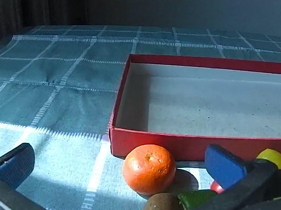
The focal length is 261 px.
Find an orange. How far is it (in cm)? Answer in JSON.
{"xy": [149, 173], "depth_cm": 19.3}
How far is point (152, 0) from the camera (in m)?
1.244
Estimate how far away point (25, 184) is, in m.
0.206
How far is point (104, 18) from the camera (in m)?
1.373
